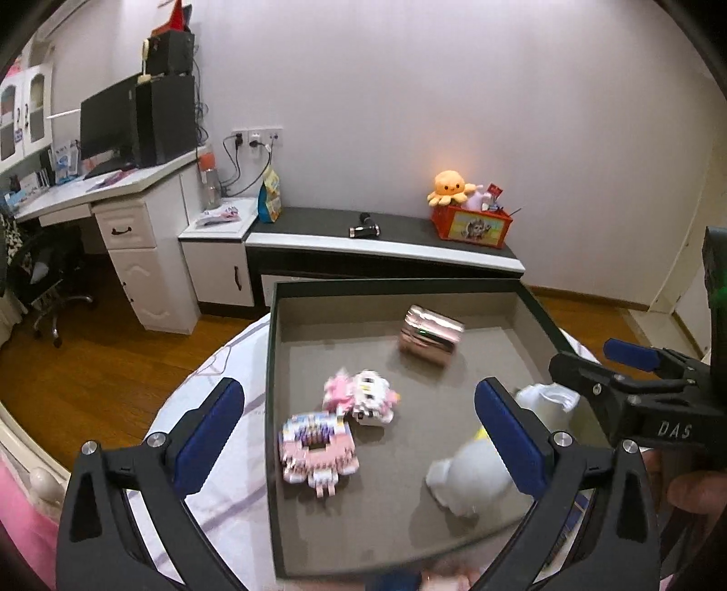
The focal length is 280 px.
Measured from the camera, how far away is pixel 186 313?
42.96 inches

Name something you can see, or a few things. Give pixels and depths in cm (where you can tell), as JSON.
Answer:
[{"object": "white desk", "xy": [88, 195]}, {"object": "black monitor", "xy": [106, 123]}, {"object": "pink toy-brick model", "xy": [315, 448], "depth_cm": 17.0}]

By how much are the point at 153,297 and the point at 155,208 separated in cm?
40.2

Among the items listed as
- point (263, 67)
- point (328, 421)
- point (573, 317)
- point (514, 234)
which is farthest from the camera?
point (573, 317)

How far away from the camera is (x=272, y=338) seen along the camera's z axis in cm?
20.9

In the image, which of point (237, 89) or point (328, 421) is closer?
point (328, 421)

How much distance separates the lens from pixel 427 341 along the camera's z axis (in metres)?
0.25

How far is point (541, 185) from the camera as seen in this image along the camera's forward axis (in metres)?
1.17

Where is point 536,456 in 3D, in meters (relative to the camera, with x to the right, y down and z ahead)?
(0.052, 0.045, 0.058)

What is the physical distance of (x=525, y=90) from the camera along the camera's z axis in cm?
85.2

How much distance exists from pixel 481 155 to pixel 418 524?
138.6cm

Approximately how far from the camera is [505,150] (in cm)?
107.2

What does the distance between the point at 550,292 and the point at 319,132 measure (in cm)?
174.8

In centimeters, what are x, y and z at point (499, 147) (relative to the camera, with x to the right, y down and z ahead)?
(68.3, -72.3, 106.7)

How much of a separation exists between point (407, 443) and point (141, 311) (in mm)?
1316

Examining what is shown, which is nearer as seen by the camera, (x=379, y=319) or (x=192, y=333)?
(x=379, y=319)

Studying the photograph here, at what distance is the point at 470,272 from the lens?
108.9cm

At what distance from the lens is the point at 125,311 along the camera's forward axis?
1.16 meters
